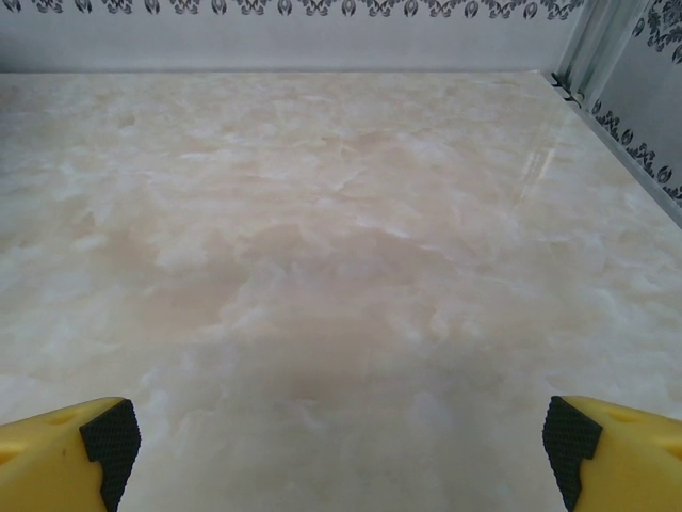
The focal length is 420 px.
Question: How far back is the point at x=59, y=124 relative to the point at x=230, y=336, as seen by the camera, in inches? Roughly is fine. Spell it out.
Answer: Five inches

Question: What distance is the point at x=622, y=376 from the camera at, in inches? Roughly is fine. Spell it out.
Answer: Eight inches

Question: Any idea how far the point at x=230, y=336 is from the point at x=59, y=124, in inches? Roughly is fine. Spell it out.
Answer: Ten inches

